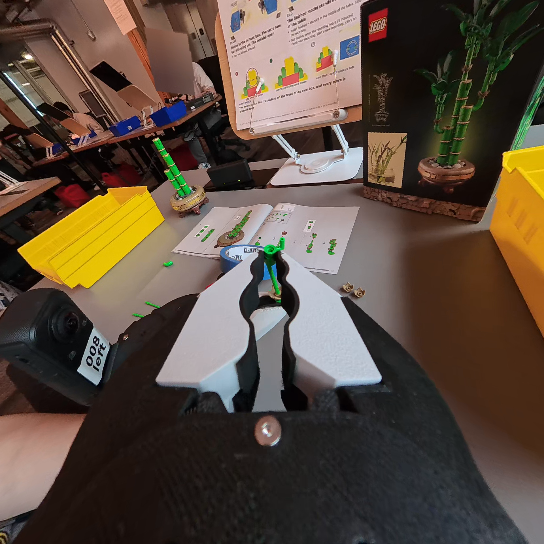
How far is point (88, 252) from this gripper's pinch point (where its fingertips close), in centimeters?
55.1

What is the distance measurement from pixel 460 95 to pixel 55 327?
440mm

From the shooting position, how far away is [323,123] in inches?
17.39

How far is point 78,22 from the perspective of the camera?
15.188ft

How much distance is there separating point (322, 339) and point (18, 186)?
245.7 cm

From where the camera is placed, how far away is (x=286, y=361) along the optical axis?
0.075 m

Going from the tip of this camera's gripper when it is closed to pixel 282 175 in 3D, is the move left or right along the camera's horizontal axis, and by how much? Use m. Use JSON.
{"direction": "right", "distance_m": 0.030}

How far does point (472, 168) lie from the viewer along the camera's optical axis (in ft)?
0.965

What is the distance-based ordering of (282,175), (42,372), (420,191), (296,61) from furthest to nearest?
(282,175) → (296,61) → (420,191) → (42,372)

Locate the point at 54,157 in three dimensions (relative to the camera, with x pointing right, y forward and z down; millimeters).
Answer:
(-3239, 3395, -1709)

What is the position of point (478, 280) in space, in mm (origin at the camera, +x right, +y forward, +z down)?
(248, 274, 10)

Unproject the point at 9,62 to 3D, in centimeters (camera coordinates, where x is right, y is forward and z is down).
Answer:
(-547.3, 475.8, -437.4)

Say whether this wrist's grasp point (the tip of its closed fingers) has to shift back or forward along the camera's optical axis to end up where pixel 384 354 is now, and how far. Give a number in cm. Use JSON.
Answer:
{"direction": "back", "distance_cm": 8.2}

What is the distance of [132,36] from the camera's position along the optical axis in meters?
2.680

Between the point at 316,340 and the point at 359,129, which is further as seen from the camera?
the point at 359,129

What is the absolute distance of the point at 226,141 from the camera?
3.173 meters

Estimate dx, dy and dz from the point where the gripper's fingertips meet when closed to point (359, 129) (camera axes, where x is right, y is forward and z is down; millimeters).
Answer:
(967, 2352, -1546)

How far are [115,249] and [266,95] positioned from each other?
49.6cm

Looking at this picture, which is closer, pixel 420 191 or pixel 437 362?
pixel 437 362

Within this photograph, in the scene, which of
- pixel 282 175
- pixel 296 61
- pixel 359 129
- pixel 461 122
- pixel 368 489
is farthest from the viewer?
pixel 359 129

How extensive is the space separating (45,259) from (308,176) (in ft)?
2.374

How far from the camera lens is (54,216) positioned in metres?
3.842

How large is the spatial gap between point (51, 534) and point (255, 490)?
0.034 m

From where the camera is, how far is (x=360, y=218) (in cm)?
41.6

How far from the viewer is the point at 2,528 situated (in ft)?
0.727

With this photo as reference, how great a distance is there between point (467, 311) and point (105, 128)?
4943 mm

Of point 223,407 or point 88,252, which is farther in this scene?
point 88,252
